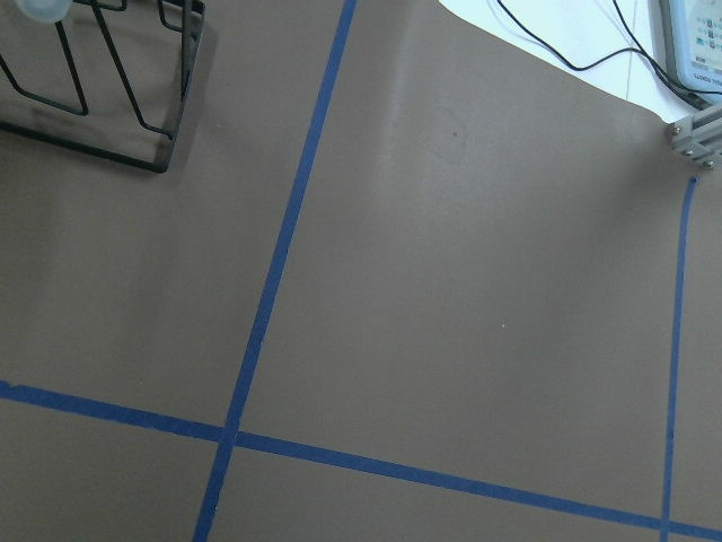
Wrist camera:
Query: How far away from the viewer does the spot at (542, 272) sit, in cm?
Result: 46.9
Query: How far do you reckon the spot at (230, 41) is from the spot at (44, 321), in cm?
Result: 24.1
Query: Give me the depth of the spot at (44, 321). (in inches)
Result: 12.9
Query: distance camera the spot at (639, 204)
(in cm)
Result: 52.3
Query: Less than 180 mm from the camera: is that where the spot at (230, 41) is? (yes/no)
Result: No
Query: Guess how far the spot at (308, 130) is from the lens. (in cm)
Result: 41.1
